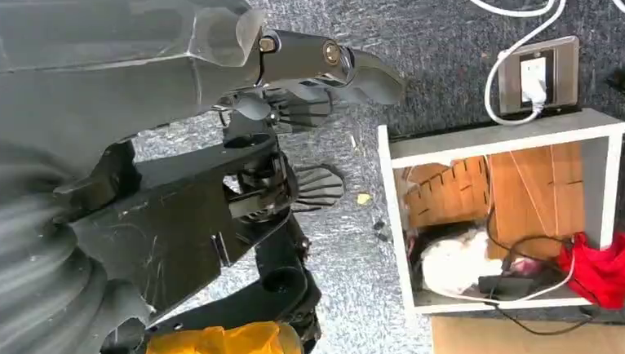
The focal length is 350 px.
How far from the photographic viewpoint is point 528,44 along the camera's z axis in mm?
688

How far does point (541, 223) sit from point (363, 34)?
55.4 centimetres

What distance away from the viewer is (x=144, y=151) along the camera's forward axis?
956mm

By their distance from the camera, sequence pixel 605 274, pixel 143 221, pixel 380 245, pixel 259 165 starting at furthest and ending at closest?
1. pixel 380 245
2. pixel 605 274
3. pixel 259 165
4. pixel 143 221

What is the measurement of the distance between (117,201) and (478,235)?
73.2cm

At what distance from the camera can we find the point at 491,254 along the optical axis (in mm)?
766

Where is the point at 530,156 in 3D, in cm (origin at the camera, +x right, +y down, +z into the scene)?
(45.0, -4.3, 71.8)

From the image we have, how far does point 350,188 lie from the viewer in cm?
88.6

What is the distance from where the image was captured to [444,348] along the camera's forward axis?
88.2 cm

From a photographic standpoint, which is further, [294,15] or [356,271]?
[356,271]

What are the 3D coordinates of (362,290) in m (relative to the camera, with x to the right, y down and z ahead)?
(0.147, 0.335, 1.022)

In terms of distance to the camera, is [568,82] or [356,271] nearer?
[568,82]

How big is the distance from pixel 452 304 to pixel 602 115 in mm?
490

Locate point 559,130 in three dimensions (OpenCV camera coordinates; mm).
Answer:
(449, -85, 633)

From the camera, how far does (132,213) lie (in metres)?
0.26

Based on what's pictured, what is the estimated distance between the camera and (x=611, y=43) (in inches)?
26.29

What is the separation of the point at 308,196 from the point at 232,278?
0.40 meters

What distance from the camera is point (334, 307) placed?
42.10 inches

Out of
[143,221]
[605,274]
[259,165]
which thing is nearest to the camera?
[143,221]

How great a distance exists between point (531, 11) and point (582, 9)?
0.292ft

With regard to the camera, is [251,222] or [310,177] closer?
[251,222]

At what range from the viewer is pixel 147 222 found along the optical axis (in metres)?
0.26

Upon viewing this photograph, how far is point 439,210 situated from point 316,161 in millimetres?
313
